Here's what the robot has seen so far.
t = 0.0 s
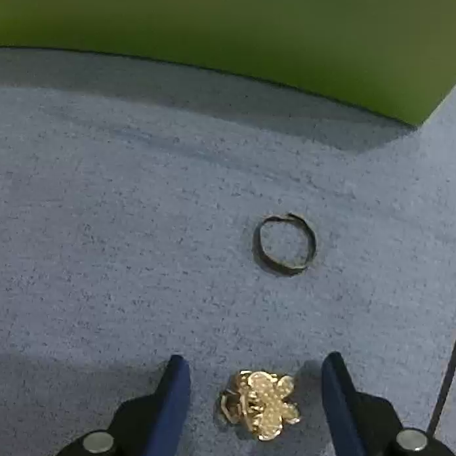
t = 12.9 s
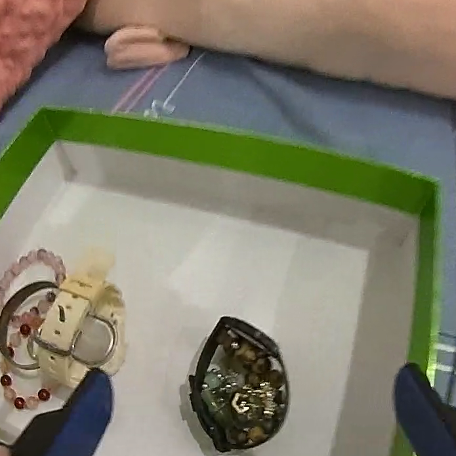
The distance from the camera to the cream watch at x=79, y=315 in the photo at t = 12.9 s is 19 centimetres.
